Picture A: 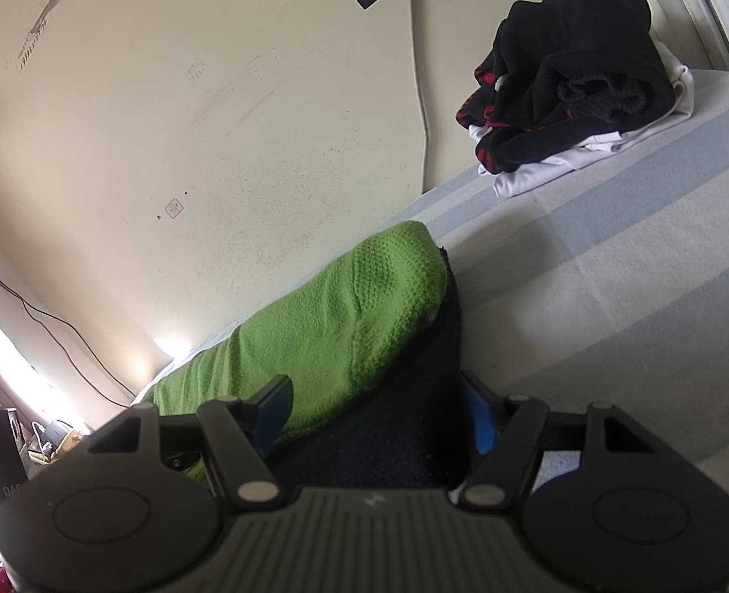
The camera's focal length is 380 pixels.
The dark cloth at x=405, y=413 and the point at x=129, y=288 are 72.1 cm apart.
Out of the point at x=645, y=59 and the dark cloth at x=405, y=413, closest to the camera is the dark cloth at x=405, y=413.
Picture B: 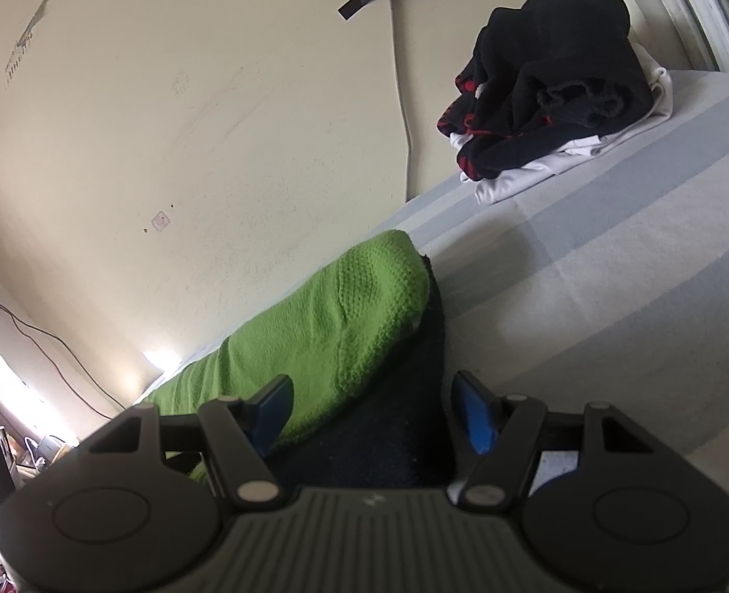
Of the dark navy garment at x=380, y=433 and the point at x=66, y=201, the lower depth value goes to the dark navy garment at x=380, y=433.
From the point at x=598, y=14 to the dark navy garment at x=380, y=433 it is 31.8 cm.
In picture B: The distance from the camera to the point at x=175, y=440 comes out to 8.1 cm.
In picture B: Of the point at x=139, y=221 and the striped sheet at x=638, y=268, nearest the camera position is the striped sheet at x=638, y=268.
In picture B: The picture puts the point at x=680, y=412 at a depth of 8.3 cm.
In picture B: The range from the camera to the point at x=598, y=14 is 18.9 cm.
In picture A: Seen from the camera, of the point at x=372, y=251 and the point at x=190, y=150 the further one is the point at x=190, y=150.
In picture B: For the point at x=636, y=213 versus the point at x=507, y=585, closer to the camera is the point at x=507, y=585.
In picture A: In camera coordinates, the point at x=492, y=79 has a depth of 30.3 cm.
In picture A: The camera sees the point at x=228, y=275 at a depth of 61.3 cm.
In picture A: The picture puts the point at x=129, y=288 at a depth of 66.6 cm.
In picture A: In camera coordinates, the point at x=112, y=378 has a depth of 82.0 cm.
